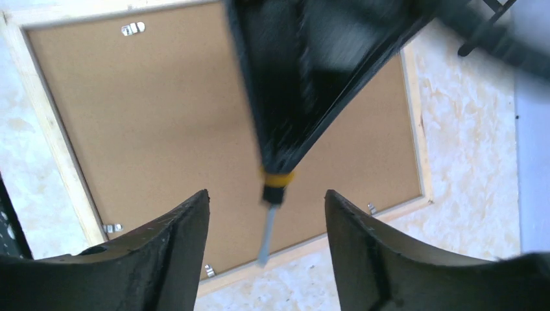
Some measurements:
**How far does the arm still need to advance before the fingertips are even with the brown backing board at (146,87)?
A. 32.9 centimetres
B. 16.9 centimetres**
B

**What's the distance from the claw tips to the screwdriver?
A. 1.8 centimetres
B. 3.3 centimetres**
A

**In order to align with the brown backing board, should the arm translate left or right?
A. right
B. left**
B

